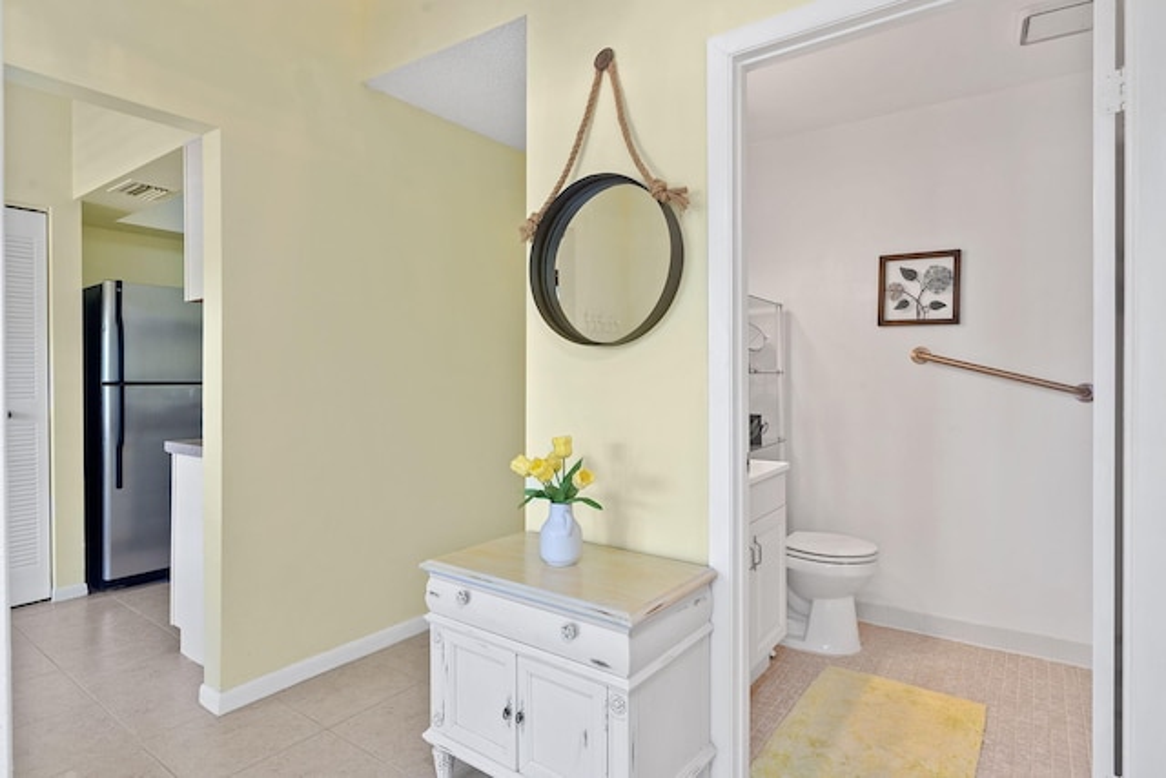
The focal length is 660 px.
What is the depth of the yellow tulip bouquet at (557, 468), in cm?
178.3
